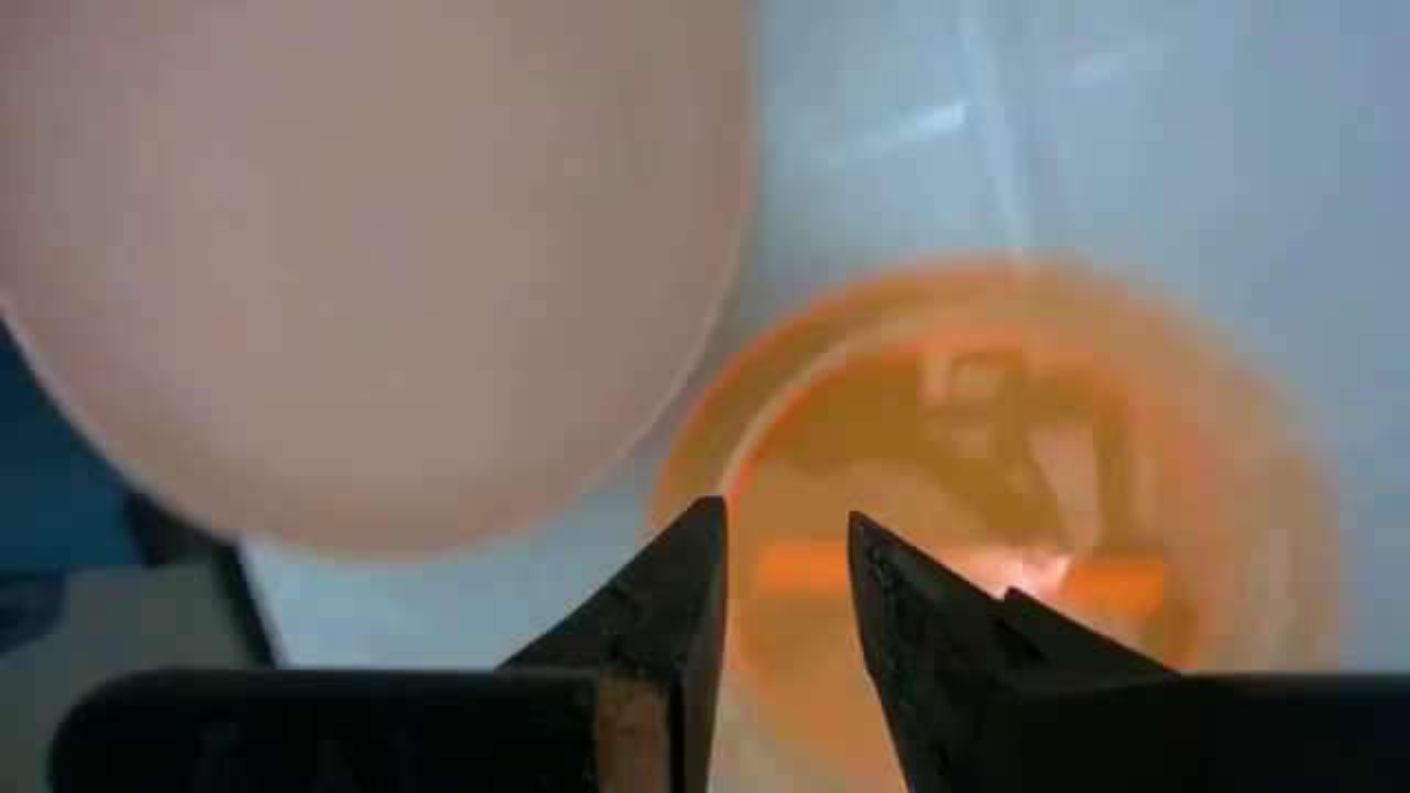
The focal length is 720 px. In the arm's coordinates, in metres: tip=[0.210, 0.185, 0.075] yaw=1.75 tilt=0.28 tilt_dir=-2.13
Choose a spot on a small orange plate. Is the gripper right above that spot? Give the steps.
Small orange plate: pixel (1036, 485)
Where the gripper would land: (809, 426)
Gap right in the picture ≈ 0.056 m
Gap up in the picture ≈ -0.012 m
Picture right, in the arm's axes = (cos(yaw), sin(yaw)) = (cos(1.75), sin(1.75)) = (-0.178, 0.984)
Picture up, in the arm's axes = (-sin(yaw), cos(yaw)) = (-0.984, -0.178)
Move = gap right × picture right + gap up × picture up = 0.056 × (-0.178, 0.984) + (-0.012) × (-0.984, -0.178) = (0.002, 0.057) m
New position = tip + move = (0.210, 0.185) + (0.002, 0.057) = (0.212, 0.242) m
Length of the move = √(0.002² + 0.057²) = 0.057 m
Lined up (within 0.02 m)? 0.057 ≥ 0.02, so no
